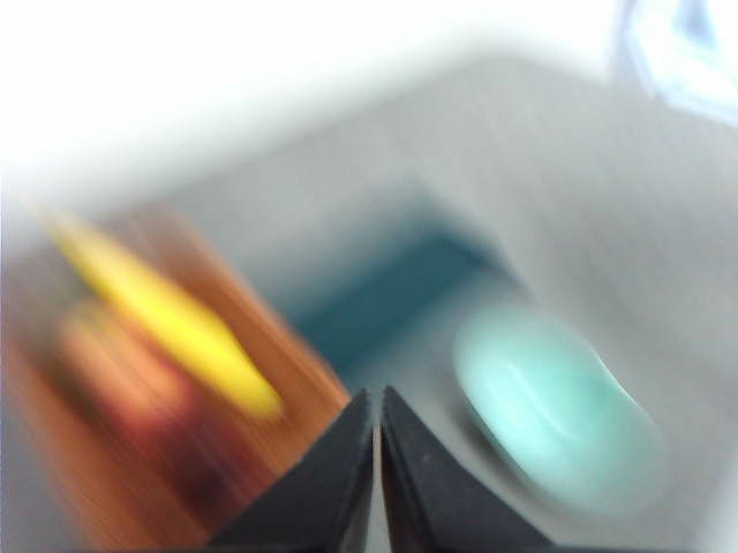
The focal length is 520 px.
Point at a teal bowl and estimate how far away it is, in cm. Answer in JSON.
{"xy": [554, 403], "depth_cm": 45.5}
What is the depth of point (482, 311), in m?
0.54
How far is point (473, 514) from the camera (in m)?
0.07
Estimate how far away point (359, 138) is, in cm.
76.7
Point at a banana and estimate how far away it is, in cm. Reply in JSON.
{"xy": [174, 324], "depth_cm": 45.1}
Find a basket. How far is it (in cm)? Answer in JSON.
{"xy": [69, 462], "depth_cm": 36.0}
